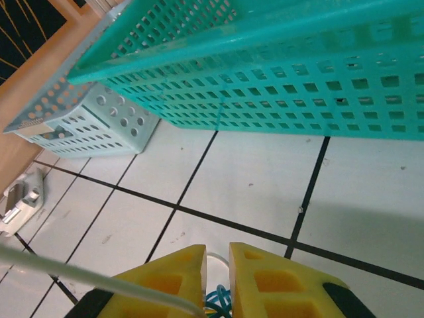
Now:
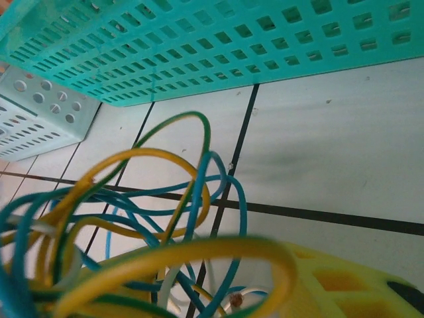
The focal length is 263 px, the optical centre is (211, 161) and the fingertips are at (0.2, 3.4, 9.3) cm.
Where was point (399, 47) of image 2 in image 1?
out of view
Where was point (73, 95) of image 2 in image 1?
[139, 110]
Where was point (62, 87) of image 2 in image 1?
[132, 103]
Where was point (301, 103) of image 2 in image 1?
[374, 163]
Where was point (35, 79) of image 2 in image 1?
[113, 95]
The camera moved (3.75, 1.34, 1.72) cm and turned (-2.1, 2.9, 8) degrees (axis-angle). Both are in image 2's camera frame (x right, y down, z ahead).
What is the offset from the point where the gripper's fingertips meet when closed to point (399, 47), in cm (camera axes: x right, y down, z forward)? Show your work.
Match in image 1: out of view, so can't triangulate
Depth by eye: about 10.3 cm
Right of the camera = (x - centre x) * depth / focal length = (399 - 211) * 10.3 / 263 = 7.4 cm
Down from the camera = (y - centre y) * depth / focal length = (47 - 161) * 10.3 / 263 = -4.5 cm
Offset = (right, down, depth) - fingertips = (7.4, -4.5, 10.3) - (0.2, 3.4, 9.3) = (7.2, -7.9, 1.0) cm
Between the fingers? no
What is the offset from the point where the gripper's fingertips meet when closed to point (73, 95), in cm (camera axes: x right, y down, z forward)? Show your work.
Match in image 1: (139, 110)
Lens distortion: small
Without the rotation = (139, 110) rotated by (2.1, -2.9, -8) degrees = (117, 111)
Parallax in x = 117 - 73 = 44 px
Pixels from centre = 117 - 211 = -94 px
Depth = (focal length * move right - pixels from centre * move ahead) / parallax = (263 * 3.75 - (-94) * 1.72) / 44 = (986.25 - (-161.68)) / 44 = 1147.93 / 44 = 26.1 cm
Right of the camera: about -13.9 cm
Down from the camera: about -6.7 cm
Offset = (right, down, depth) - fingertips = (-13.9, -6.7, 26.1) - (0.2, 3.4, 9.3) = (-14.1, -10.1, 16.8) cm
Between the fingers? no
